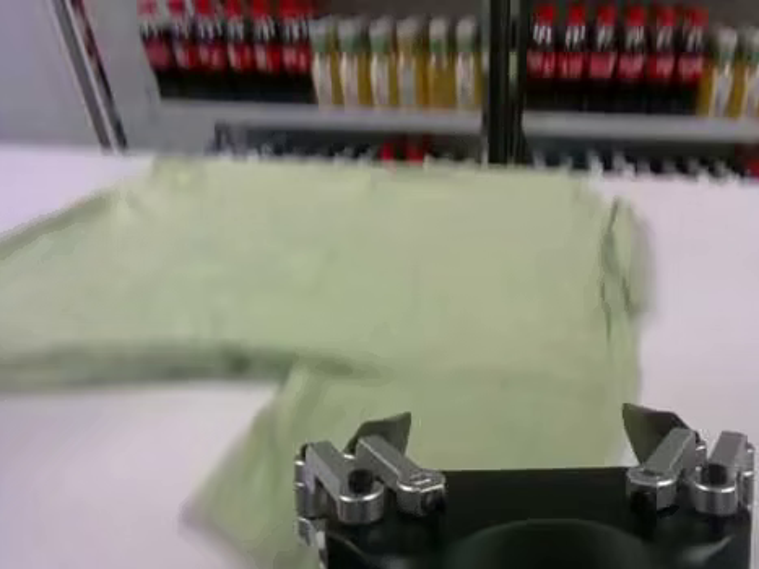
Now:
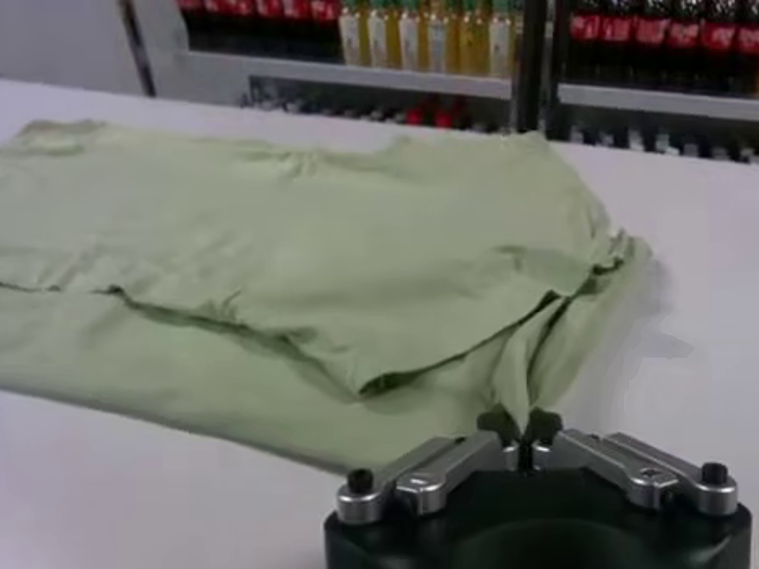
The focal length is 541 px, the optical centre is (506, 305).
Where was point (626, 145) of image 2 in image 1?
[586, 165]
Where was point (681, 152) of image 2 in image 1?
[636, 168]
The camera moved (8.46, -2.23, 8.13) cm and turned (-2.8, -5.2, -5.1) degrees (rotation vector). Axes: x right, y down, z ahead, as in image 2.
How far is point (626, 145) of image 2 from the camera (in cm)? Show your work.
Same point in image 1: (586, 165)
Lens distortion: small
Without the rotation = (586, 165) rotated by (2.8, 5.2, 5.1) degrees = (652, 144)
Parallax in x = 652 - 626 = 26 px
Pixels from centre = 652 - 506 = 146 px
Depth = (focal length * move right - pixels from centre * move ahead) / parallax = (541 * 8.46 - 146 * 8.13) / 26 = (4576.86 - 1186.98) / 26 = 3389.88 / 26 = 130.4 cm
